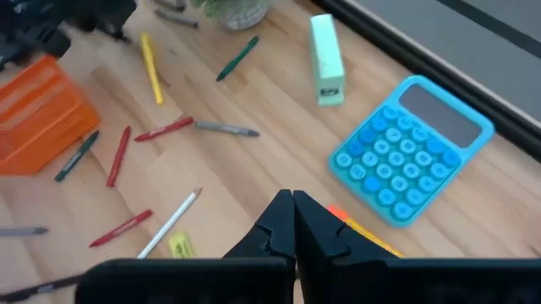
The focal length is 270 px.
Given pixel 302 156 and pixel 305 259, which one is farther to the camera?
pixel 302 156

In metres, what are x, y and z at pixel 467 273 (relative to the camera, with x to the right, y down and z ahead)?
(0.026, 0.015, 0.035)

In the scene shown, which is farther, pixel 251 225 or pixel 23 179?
pixel 23 179

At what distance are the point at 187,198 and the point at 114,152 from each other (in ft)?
0.441

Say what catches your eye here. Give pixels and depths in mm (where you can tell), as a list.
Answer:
- blue calculator (410, 147): 298 mm
- orange pencil (365, 235)

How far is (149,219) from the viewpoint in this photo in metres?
0.345

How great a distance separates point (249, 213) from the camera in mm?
328

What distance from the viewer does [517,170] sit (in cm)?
29.7

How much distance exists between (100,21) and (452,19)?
136.2cm

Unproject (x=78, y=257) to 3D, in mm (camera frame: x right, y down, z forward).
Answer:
(-240, 131, 344)

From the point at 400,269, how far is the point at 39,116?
53.7 centimetres

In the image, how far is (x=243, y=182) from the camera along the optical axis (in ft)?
1.119

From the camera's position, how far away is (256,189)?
336 mm

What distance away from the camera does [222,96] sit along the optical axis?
15.14 inches

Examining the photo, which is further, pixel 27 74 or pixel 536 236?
pixel 27 74

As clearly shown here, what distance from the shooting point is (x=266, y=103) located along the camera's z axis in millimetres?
371

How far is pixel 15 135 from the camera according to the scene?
413 mm

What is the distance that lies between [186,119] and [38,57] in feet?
1.043
